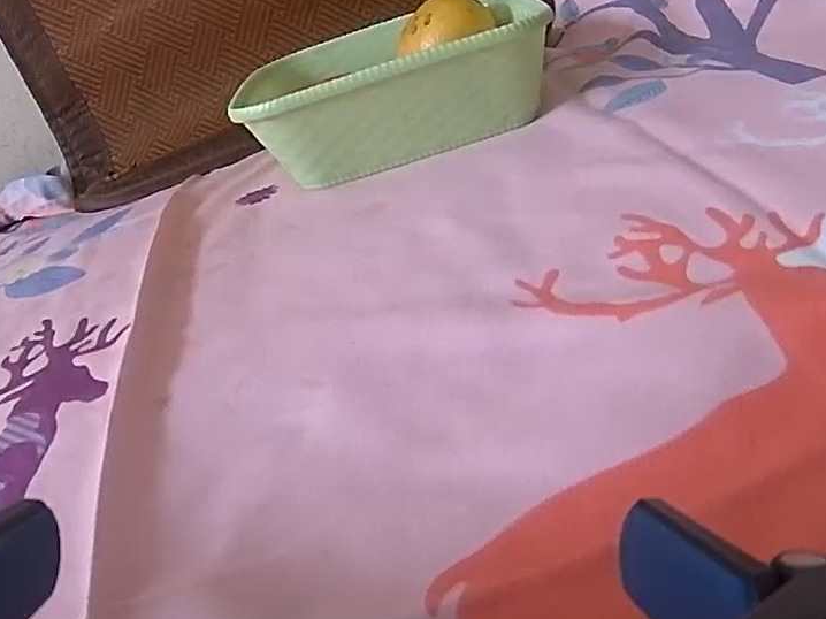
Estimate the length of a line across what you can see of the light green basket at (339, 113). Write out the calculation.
True span ≈ 14.8 cm
Edge pixels: (254, 135), (542, 48)
Apparent span = √((542 − 254)² + (135 − 48)²) = 301 px
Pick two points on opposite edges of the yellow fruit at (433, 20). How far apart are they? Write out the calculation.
True span ≈ 5.2 cm
Edge pixels: (401, 32), (483, 4)
Apparent span = √((483 − 401)² + (32 − 4)²) = 87 px
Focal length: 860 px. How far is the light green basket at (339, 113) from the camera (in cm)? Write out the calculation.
Distance = focal length × true span ÷ apparent span = 860 × 14.8 ÷ 301 = 42.3 cm
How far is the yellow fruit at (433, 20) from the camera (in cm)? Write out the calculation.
Distance = focal length × true span ÷ apparent span = 860 × 5.2 ÷ 87 = 51.4 cm
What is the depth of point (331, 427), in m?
0.258
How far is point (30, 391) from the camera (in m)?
0.348
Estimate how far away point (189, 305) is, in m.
0.363
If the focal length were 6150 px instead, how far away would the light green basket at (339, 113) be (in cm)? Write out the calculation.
Distance = focal length × true span ÷ apparent span = 6150 × 14.8 ÷ 301 = 302.4 cm
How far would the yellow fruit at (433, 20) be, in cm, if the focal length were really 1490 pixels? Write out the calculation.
Distance = focal length × true span ÷ apparent span = 1490 × 5.2 ÷ 87 = 89.1 cm
